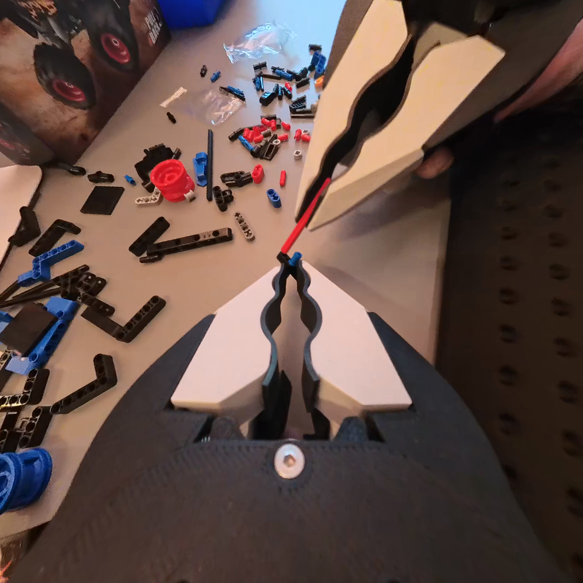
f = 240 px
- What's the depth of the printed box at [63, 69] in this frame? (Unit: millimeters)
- Roughly 238 mm from the viewpoint.
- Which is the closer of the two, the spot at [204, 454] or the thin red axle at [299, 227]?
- That's the spot at [204, 454].
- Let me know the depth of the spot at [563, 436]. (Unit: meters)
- The spot at [563, 436] sits about 0.107 m away.
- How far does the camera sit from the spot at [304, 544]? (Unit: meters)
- Close to 0.039 m.
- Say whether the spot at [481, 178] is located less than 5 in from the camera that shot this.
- no
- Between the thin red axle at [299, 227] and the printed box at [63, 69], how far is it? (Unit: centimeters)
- Best guess: 30.5 cm.
